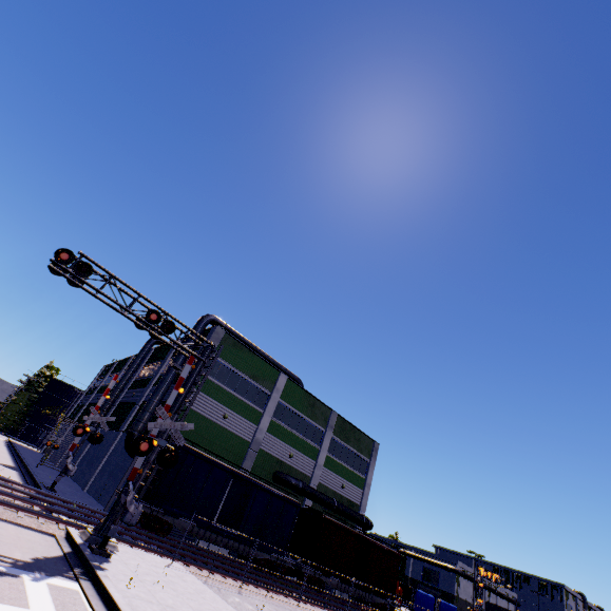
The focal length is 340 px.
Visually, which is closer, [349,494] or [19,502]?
[19,502]

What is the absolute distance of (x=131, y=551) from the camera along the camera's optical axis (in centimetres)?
1379

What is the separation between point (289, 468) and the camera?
31367mm

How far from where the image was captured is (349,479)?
36.2 m

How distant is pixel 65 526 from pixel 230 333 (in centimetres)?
1810

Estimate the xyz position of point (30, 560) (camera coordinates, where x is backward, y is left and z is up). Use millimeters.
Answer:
(-9107, 7634, -7144)

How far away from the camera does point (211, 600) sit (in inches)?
462

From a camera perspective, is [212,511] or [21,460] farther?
[21,460]

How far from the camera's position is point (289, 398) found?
33.2 m

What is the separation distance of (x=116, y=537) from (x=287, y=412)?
19574 millimetres

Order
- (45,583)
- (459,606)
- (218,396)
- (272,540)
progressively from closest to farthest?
(45,583)
(272,540)
(218,396)
(459,606)

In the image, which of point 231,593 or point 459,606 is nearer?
point 231,593

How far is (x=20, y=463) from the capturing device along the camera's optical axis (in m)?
28.4

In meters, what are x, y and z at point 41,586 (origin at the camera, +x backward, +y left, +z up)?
(-7.93, 6.37, -6.83)

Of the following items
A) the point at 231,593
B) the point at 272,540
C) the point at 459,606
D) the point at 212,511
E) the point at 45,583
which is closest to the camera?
the point at 45,583

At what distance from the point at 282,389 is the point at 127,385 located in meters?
19.0

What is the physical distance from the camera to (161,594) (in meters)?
10.1

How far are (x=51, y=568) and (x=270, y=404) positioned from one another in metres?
22.5

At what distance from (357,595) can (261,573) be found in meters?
10.2

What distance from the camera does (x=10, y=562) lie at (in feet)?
27.6

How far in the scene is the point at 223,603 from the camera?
1210cm

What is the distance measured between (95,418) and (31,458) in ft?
68.4

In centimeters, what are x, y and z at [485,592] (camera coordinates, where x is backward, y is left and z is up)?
(-7419, -3938, -6347)
